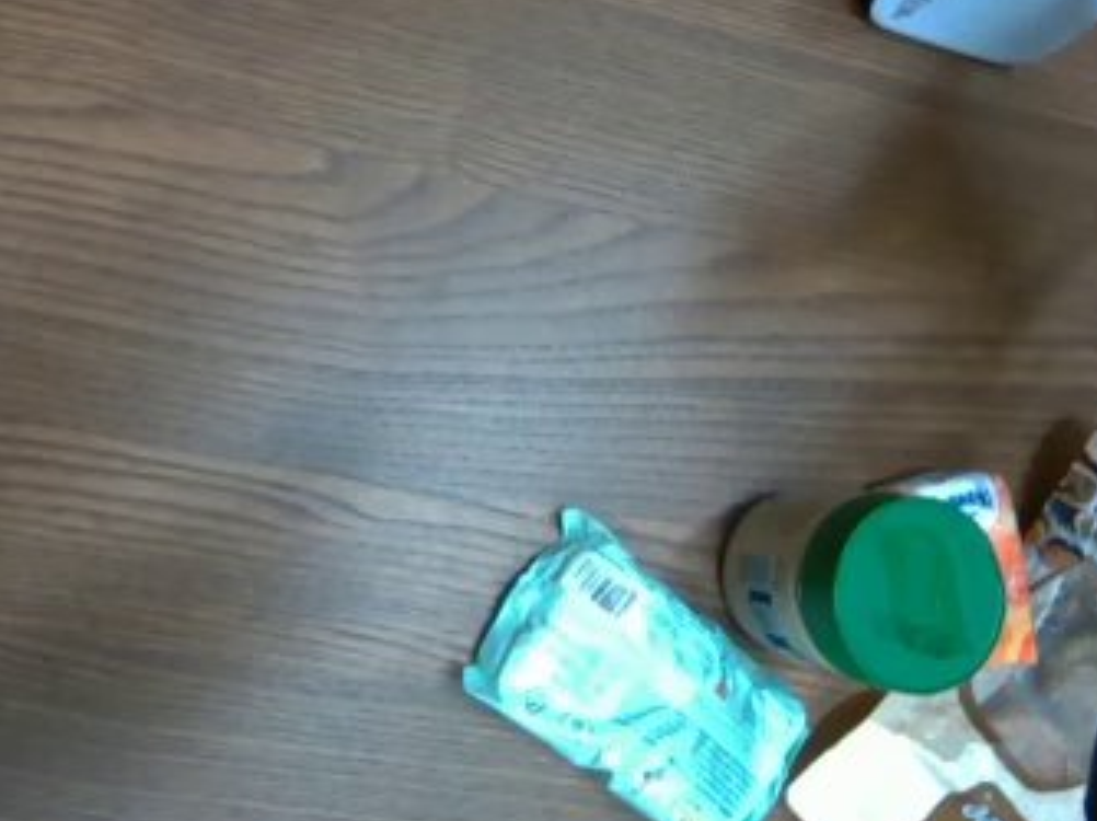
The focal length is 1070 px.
The teal pack @ <605, 668> has a width of 2.6 inches.
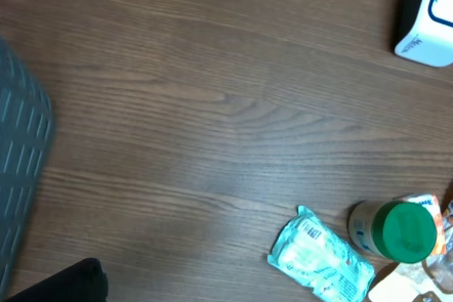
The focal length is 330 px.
The packet @ <312, 255> has a width of 2.7 inches.
